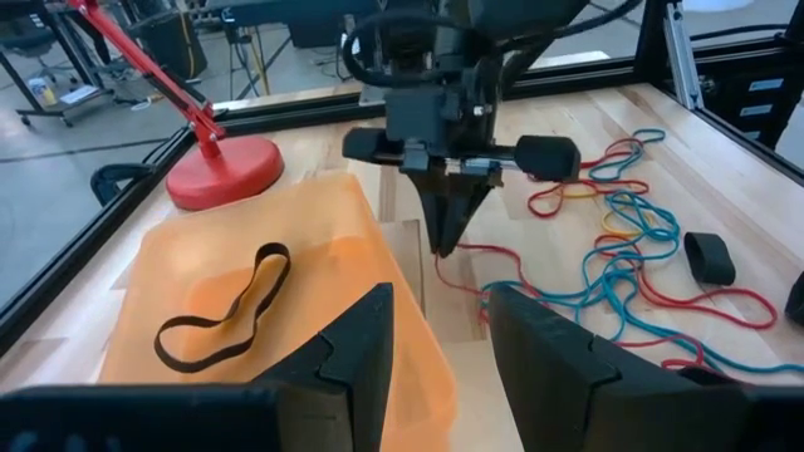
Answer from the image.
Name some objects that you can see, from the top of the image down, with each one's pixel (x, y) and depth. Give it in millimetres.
- office chair: [25, 37], 3324 mm
- red desk lamp: [221, 170], 509 mm
- black elastic band: [264, 251], 378 mm
- black strap roll: [709, 258], 303 mm
- orange plastic sheet: [197, 263], 399 mm
- blue rope: [618, 283], 318 mm

